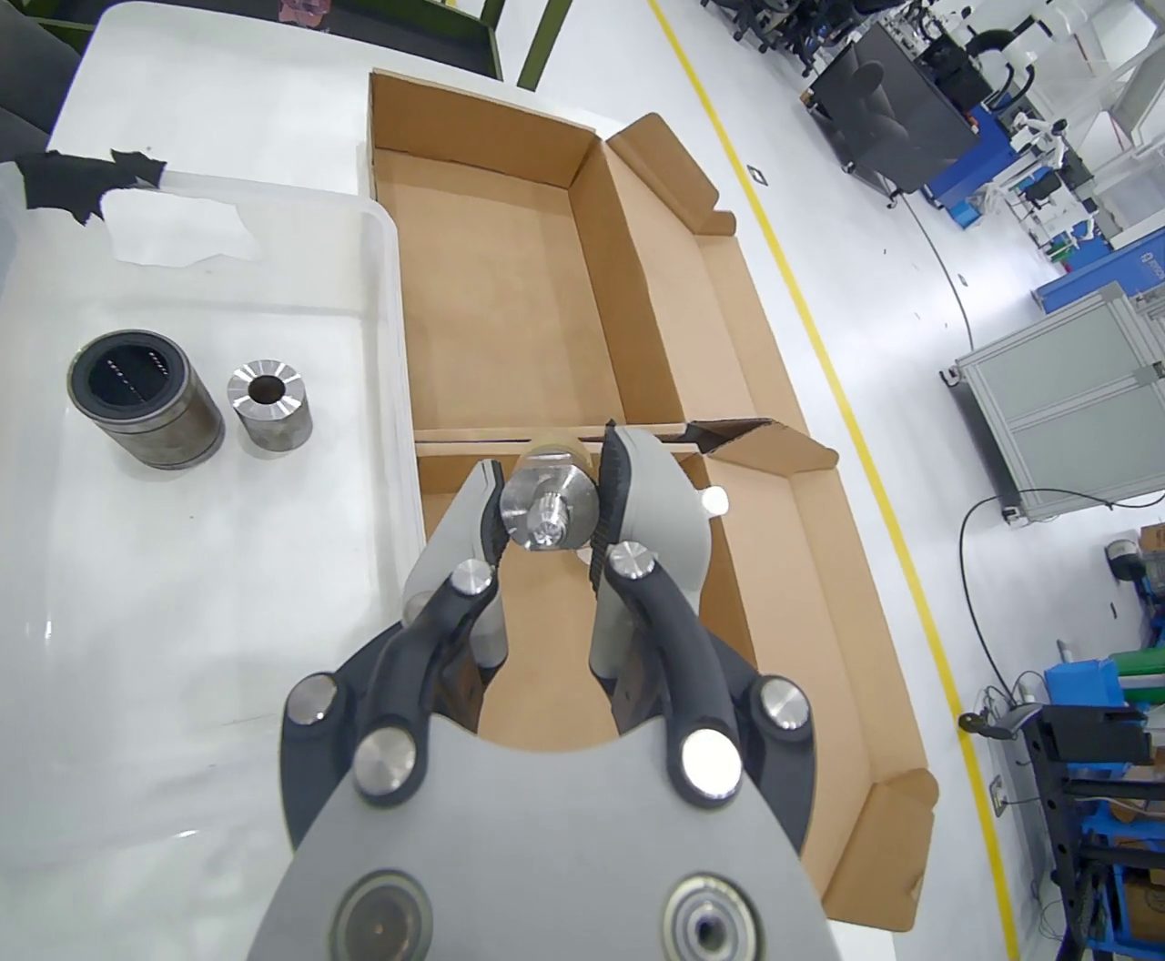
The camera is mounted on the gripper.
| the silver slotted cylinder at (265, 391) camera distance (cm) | 25.0 |
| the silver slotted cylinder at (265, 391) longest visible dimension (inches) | 2.3 |
